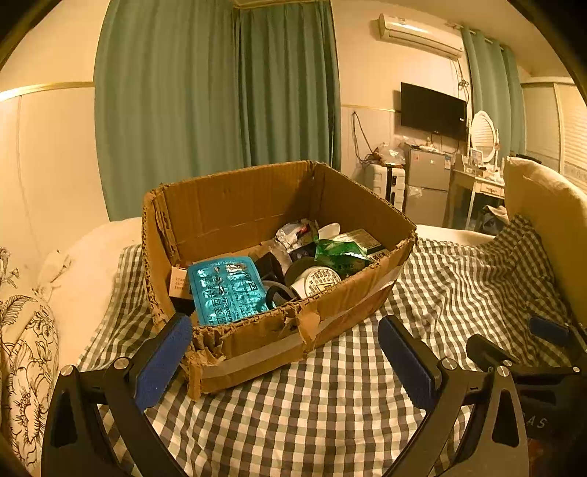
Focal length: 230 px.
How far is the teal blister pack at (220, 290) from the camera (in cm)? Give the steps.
Physical size: about 6.4 cm
Opposite edges: (192, 297), (262, 281)
Apparent size = sqrt((262 - 192)^2 + (297 - 281)^2) = 72 px
Depth = focal length * physical size / apparent size = 230 * 6.4 / 72 = 20.4 cm
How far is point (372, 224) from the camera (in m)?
0.280
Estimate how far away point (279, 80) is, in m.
1.632
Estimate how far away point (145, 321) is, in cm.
23.7
